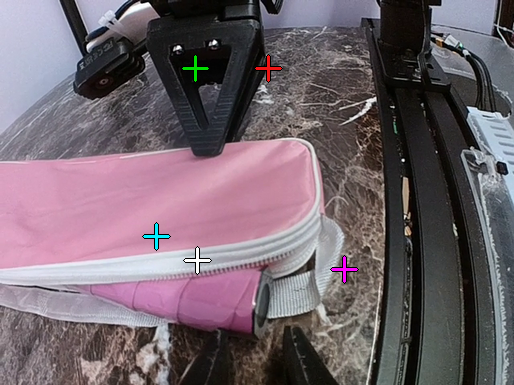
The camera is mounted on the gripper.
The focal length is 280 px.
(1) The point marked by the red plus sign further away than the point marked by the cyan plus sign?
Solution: yes
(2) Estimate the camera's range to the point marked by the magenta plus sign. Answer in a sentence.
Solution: It's roughly 12.1 cm from the lens.
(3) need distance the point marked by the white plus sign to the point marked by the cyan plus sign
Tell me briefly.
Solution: Around 3.0 cm.
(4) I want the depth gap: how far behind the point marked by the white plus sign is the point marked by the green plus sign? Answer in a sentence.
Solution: It's 5.9 cm farther away.
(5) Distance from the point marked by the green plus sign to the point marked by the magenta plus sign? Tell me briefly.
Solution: Close to 14.5 cm.
